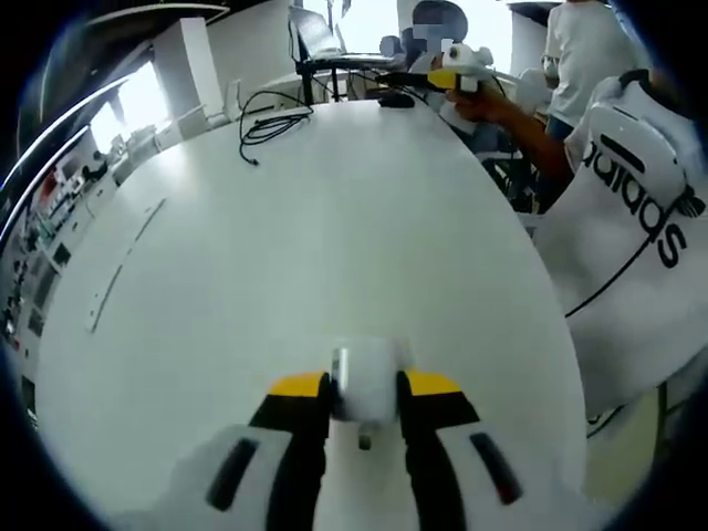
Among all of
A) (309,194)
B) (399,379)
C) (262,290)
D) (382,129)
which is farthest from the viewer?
(382,129)

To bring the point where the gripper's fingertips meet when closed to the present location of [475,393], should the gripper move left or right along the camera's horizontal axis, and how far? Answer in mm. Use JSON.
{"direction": "right", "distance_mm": 80}

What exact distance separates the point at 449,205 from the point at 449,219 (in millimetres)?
25

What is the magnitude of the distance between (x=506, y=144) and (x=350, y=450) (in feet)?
3.449

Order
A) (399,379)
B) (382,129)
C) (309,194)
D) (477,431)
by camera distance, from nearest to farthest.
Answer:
(477,431), (399,379), (309,194), (382,129)

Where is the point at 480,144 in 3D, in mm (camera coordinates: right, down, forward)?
(455, -452, 702)

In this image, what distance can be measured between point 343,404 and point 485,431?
0.066 metres

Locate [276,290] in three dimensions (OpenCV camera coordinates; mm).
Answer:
(-70, 21, 188)

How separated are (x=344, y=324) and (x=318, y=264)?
62mm

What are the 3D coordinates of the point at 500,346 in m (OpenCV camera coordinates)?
(0.105, 0.061, 0.142)

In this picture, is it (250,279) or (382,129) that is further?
(382,129)

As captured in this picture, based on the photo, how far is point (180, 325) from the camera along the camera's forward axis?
16.8 cm

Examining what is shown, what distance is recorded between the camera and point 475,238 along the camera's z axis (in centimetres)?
20.9

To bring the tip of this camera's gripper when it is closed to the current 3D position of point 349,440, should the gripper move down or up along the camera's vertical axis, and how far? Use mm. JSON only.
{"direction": "down", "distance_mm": 58}

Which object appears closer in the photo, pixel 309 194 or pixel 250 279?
pixel 250 279

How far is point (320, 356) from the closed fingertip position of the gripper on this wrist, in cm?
3.8

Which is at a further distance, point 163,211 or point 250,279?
point 163,211

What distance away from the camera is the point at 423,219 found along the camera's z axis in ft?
0.749

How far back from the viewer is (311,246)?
0.708 feet

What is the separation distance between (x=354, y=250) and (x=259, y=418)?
162 mm

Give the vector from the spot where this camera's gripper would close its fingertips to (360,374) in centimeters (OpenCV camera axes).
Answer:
(0.3, 0.3, -1.9)

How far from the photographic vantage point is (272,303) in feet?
0.591

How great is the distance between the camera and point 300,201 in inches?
10.29

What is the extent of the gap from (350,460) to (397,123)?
0.533m

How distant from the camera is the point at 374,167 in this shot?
300 mm

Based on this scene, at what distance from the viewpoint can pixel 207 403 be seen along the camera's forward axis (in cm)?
12.6

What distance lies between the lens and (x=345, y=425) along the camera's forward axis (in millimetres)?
121
